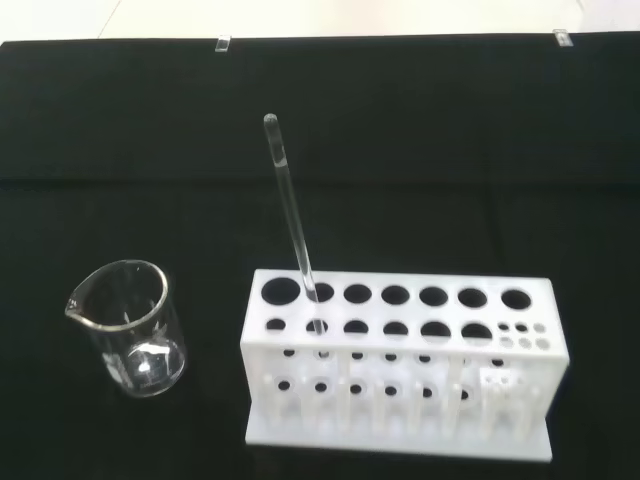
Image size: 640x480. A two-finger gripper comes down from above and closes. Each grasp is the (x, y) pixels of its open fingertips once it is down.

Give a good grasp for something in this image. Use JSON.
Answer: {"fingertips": [[67, 342], [182, 295]]}

